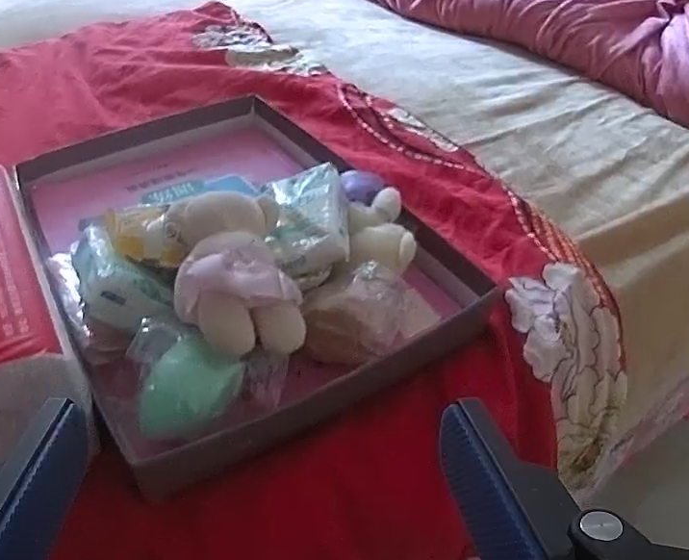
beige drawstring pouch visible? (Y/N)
N

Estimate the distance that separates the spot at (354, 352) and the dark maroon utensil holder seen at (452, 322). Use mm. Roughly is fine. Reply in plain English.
I'd need a view that shows the dark maroon utensil holder, and this one doesn't.

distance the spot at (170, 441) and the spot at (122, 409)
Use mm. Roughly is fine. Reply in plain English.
Close to 42 millimetres.

